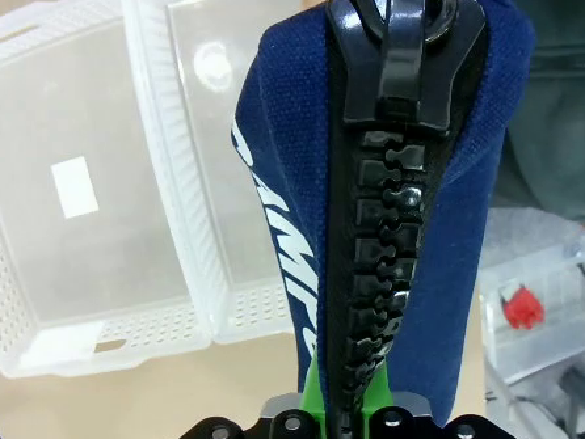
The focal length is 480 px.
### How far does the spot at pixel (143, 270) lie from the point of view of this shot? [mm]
425

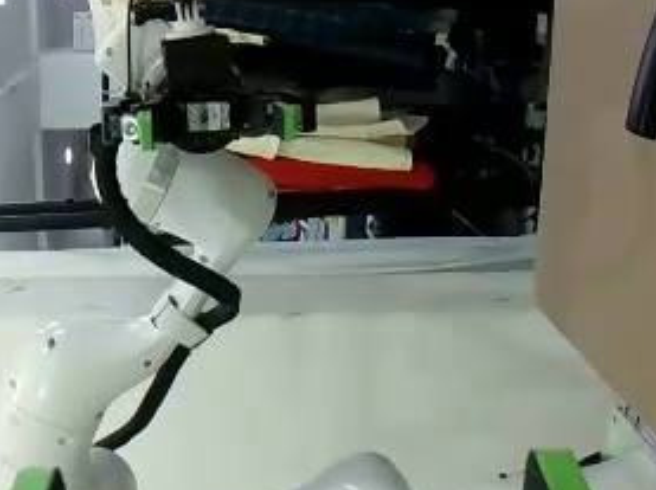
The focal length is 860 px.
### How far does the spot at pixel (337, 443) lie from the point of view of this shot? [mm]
2015

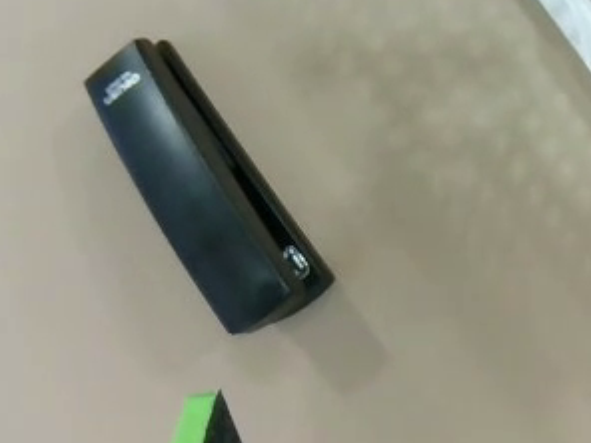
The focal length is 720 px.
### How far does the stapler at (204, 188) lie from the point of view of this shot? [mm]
237

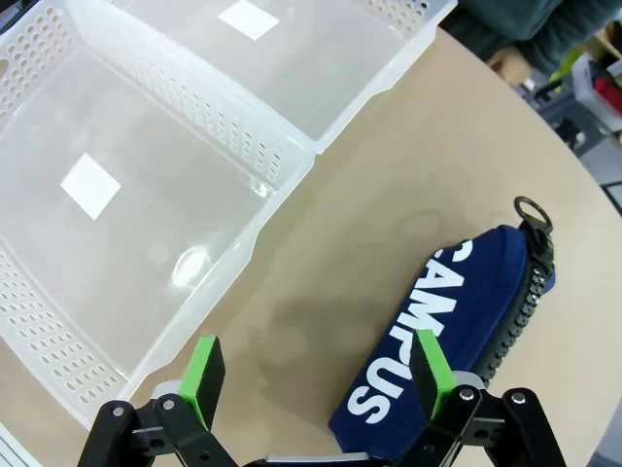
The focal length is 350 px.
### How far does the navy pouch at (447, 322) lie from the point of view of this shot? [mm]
217

